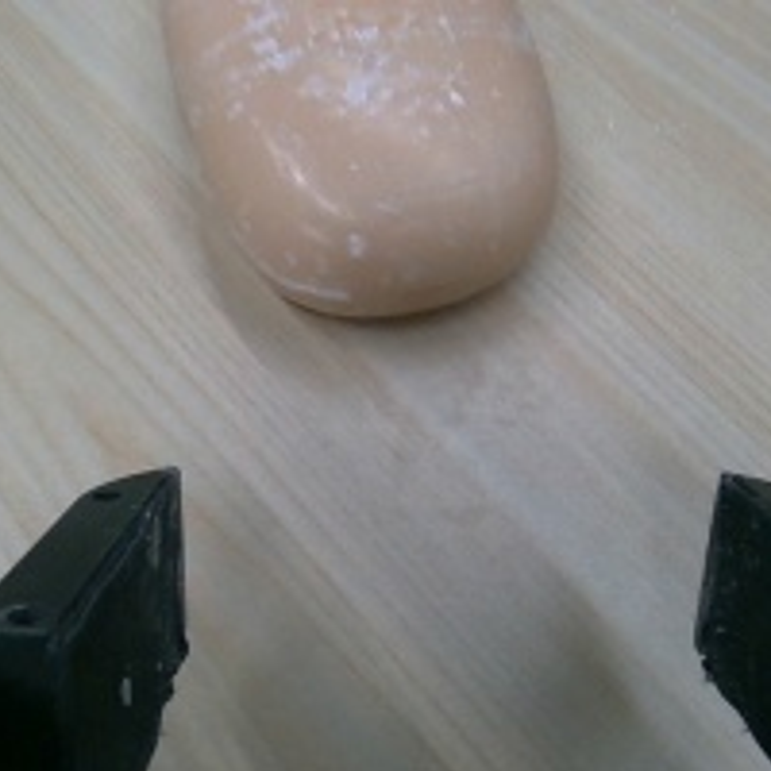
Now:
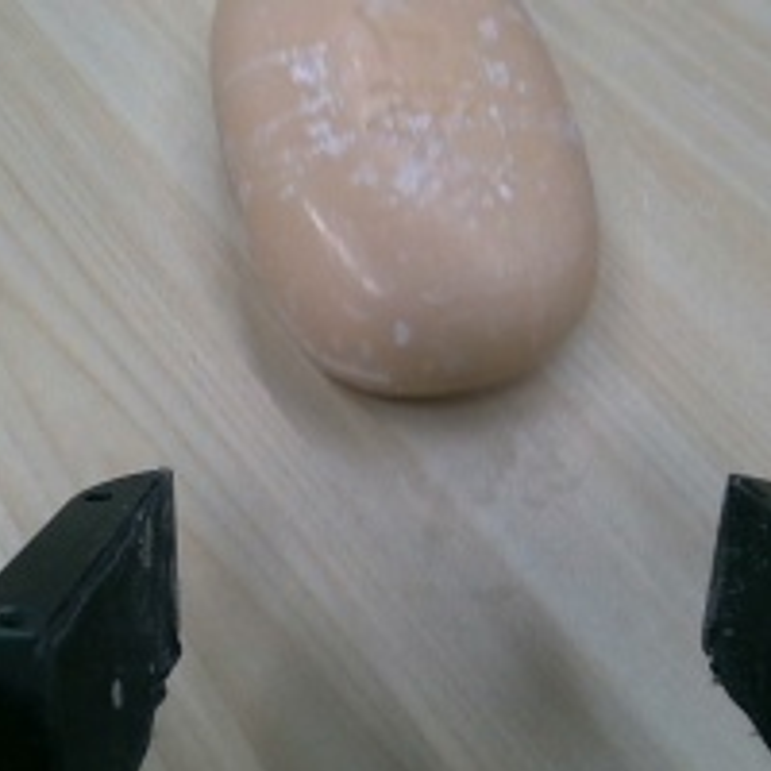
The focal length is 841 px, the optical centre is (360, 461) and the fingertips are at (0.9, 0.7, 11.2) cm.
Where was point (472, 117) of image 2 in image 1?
[420, 27]
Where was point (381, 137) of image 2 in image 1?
[328, 50]
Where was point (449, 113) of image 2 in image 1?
[396, 24]
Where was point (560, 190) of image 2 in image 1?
[515, 97]
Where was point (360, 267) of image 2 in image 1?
[311, 180]
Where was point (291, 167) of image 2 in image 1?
[238, 85]
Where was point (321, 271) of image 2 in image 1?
[272, 187]
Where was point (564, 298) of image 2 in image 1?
[523, 205]
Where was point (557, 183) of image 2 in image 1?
[510, 89]
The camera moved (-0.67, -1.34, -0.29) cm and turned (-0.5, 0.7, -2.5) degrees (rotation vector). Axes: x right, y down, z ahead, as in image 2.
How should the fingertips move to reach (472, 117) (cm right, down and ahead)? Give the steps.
In image 1: (420, 27)
Lens distortion: small
Without the rotation = (420, 27) rotated by (0.5, -0.7, 2.5) degrees = (429, 21)
Parallax in y = 21 - 117 = -96 px
Pixels from centre = 21 - 461 = -440 px
Depth = (focal length · move down - pixels from centre · move ahead) / parallax = (841 · (-1.34) - (-440) · (-0.29)) / (-96) = (-1126.94 - 127.6) / (-96) = -1254.54 / (-96) = 13.1 cm
Right of the camera = (x - centre x) · depth / focal length = (472 - 360) · 13.1 / 841 = 1.7 cm
Down from the camera = (y - centre y) · depth / focal length = (117 - 461) · 13.1 / 841 = -5.4 cm
From the fingertips = (right, down, depth) - fingertips = (1.7, -5.4, 13.1) - (0.9, 0.7, 11.2) = (0.8, -6.1, 1.9) cm
Would closing now pinch that exact spot? no
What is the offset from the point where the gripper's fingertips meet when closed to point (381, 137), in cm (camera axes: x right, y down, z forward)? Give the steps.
In image 1: (328, 50)
Lens distortion: small
Without the rotation = (328, 50) rotated by (0.5, -0.7, 2.5) degrees = (336, 39)
Parallax in y = 39 - 137 = -98 px
Pixels from centre = 39 - 461 = -422 px
Depth = (focal length · move down - pixels from centre · move ahead) / parallax = (841 · (-1.34) - (-422) · (-0.29)) / (-98) = (-1126.94 - 122.38) / (-98) = -1249.32 / (-98) = 12.7 cm
Right of the camera = (x - centre x) · depth / focal length = (381 - 360) · 12.7 / 841 = 0.3 cm
Down from the camera = (y - centre y) · depth / focal length = (137 - 461) · 12.7 / 841 = -4.9 cm
From the fingertips = (right, down, depth) - fingertips = (0.3, -4.9, 12.7) - (0.9, 0.7, 11.2) = (-0.6, -5.6, 1.5) cm
Would closing now pinch that exact spot? no
